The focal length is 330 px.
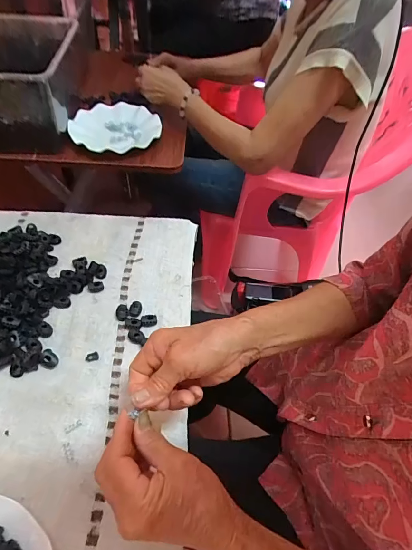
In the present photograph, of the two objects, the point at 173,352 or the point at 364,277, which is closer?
the point at 173,352

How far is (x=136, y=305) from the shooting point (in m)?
0.47

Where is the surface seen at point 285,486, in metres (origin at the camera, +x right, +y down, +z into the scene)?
(0.094, 0.251, 0.381)

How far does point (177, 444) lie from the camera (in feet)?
1.17

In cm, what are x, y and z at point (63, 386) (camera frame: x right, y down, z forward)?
(-17.1, 13.4, 39.2)

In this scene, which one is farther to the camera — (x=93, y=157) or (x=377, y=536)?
(x=93, y=157)

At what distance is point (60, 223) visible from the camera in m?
0.58

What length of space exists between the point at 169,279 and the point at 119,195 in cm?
96.9

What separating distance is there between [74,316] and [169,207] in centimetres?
58.0

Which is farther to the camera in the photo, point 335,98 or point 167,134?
point 167,134

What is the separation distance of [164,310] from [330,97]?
18.05 inches

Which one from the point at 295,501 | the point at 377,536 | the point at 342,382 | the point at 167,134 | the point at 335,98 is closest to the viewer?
the point at 377,536

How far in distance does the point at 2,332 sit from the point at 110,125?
0.49 meters

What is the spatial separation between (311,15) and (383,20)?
15.7 centimetres

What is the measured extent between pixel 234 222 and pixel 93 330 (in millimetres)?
531

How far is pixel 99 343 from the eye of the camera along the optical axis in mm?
433

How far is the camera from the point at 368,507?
0.26m

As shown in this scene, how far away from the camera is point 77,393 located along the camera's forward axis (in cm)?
38.7

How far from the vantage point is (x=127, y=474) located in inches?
9.96

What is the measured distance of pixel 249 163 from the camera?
0.65 metres

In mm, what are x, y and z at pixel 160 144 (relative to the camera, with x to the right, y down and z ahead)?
(-93, -267, 694)

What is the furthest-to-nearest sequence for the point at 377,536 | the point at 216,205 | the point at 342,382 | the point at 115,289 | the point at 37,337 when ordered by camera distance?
the point at 216,205, the point at 115,289, the point at 37,337, the point at 342,382, the point at 377,536
